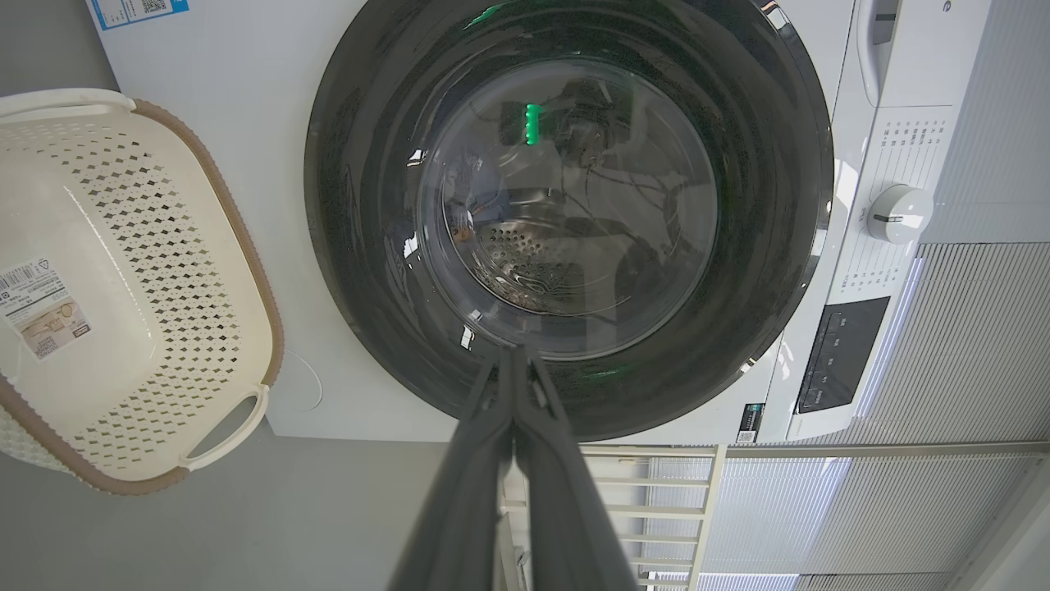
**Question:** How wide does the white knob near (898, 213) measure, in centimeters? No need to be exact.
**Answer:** 5 centimeters

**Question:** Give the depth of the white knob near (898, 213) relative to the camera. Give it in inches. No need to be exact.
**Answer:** 13 inches

